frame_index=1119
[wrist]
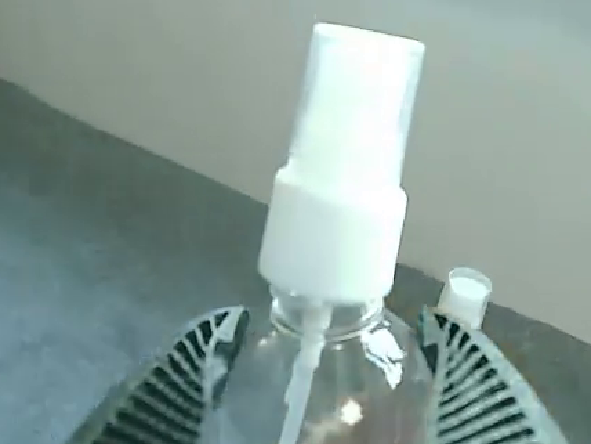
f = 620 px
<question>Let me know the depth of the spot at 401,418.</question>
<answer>around 10.7 centimeters</answer>
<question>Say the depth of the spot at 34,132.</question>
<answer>around 59.1 centimeters</answer>
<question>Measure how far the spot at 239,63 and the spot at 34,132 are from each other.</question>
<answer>around 21.9 centimeters</answer>
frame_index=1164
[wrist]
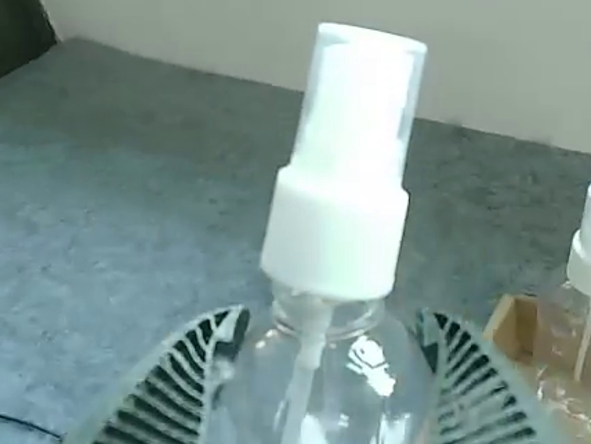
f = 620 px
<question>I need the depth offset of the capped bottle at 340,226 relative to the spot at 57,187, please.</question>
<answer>around -39.4 centimeters</answer>
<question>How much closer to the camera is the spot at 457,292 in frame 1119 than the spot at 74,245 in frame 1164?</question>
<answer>20.7 centimeters</answer>
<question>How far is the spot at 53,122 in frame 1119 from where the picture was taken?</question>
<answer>around 61.2 centimeters</answer>
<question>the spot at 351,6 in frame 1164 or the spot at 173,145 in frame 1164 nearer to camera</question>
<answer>the spot at 351,6 in frame 1164</answer>
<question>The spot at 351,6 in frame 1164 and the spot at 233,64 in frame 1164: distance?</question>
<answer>around 14.7 centimeters</answer>
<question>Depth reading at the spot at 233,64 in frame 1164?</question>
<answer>around 54.5 centimeters</answer>
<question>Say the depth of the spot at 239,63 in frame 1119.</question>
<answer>around 49.6 centimeters</answer>
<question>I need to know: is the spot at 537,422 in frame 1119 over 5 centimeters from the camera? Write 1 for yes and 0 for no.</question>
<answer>1</answer>
